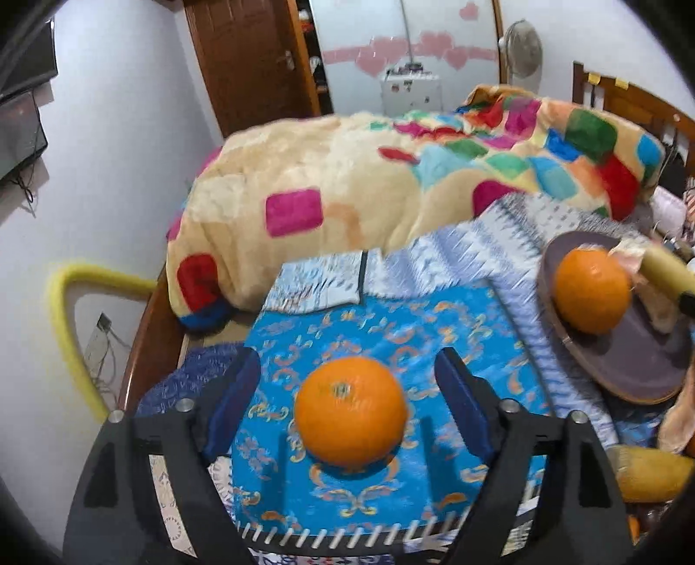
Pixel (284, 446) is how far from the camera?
14.3 cm

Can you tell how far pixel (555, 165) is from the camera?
40.7 cm

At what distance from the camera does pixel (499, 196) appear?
31.5 cm

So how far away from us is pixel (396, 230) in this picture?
36.6 cm

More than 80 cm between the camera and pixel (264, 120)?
yes

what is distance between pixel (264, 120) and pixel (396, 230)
233.8 cm

